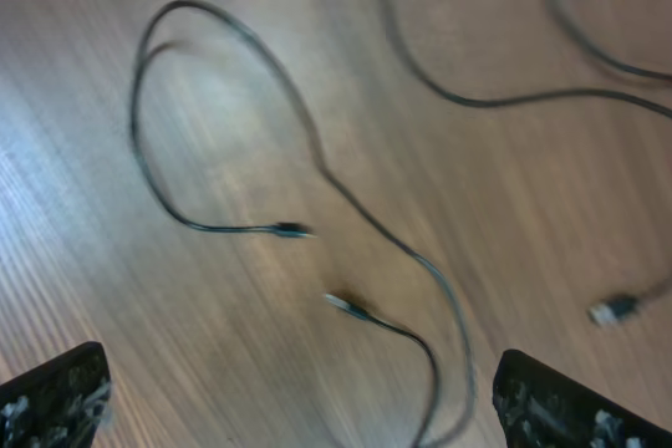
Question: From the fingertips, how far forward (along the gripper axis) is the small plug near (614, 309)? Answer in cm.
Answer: 16.7

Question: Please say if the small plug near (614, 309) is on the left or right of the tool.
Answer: right

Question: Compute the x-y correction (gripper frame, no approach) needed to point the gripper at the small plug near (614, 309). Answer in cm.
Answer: 22.6 right and 11.3 down

